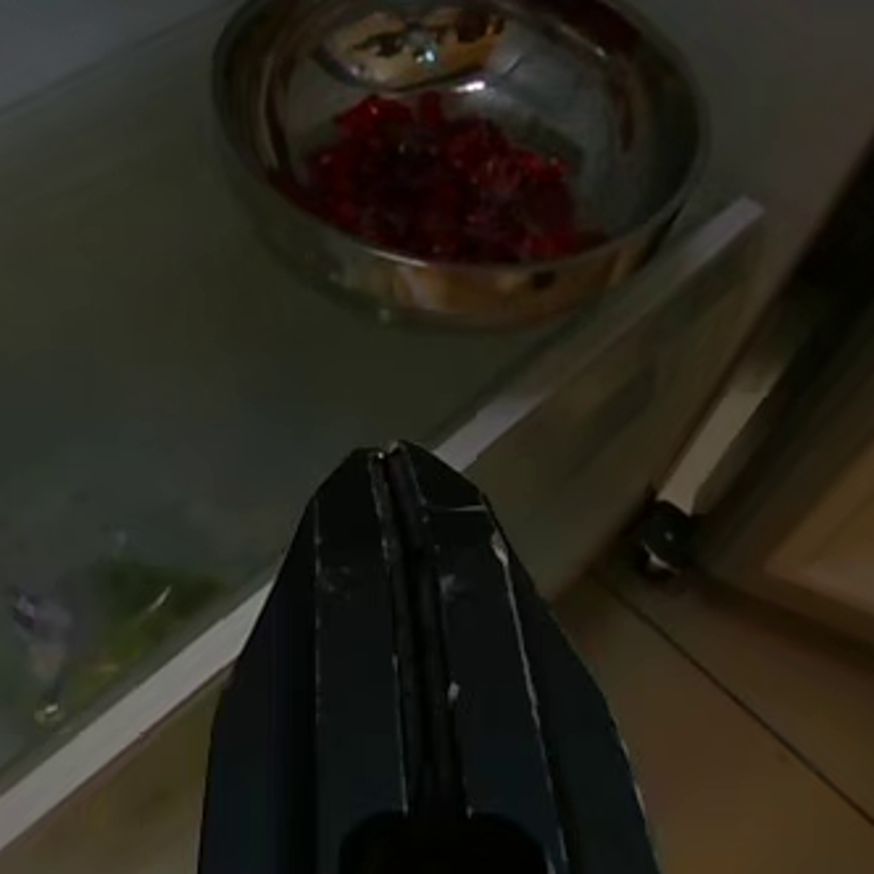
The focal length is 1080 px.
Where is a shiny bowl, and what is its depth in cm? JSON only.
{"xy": [498, 32], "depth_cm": 42.5}
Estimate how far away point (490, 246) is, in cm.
40.1
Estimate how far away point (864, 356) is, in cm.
48.5
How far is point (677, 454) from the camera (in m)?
0.664
